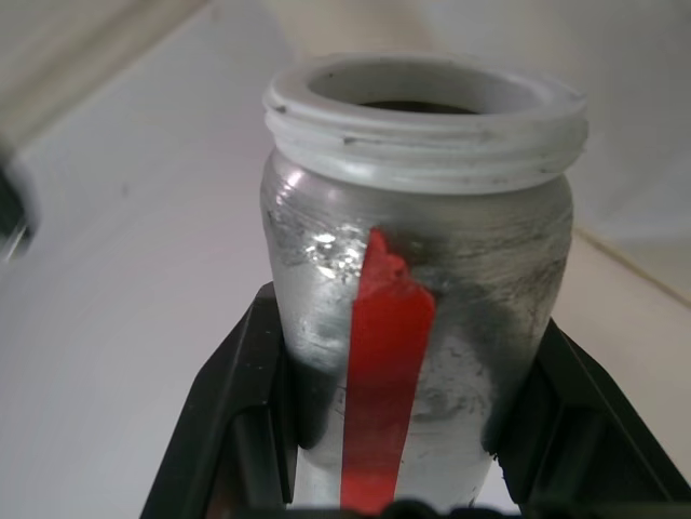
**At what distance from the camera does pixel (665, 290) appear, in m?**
0.225 metres

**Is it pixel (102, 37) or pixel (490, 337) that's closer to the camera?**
pixel (490, 337)

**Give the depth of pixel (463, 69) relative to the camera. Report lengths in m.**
0.065 metres

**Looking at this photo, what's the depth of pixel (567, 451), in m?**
0.064 metres

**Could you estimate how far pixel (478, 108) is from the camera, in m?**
0.066 metres

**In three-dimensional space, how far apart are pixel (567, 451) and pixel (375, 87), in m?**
0.063 metres

